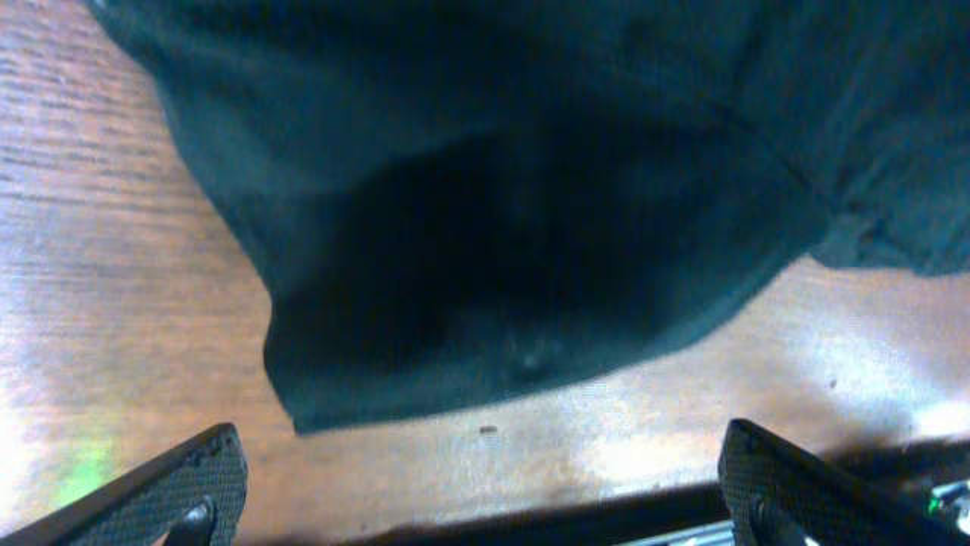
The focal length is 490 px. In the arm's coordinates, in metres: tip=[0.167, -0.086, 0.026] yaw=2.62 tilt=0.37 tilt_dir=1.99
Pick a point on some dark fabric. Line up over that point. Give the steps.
Dark fabric: at (517, 181)
Spot straight below the gripper: (470, 416)
Error right in the picture: about 0.018 m
Error up in the picture: about 0.038 m
Picture right, in the arm's axes = (cos(yaw), sin(yaw)) = (cos(2.62), sin(2.62)) = (-0.867, 0.498)
Picture up, in the arm's axes = (-sin(yaw), cos(yaw)) = (-0.498, -0.867)
Move = error right * picture right + error up * picture up = 0.018 * (-0.867, 0.498) + 0.038 * (-0.498, -0.867) = (-0.035, -0.024) m
Goal = tip + move = (0.167, -0.086) + (-0.035, -0.024) = (0.132, -0.110) m
Distance to move = sqrt((-0.035)^2 + (-0.024)^2) = 0.042 m
Lined up already (within 0.02 m)? 0.042 >= 0.02, so no
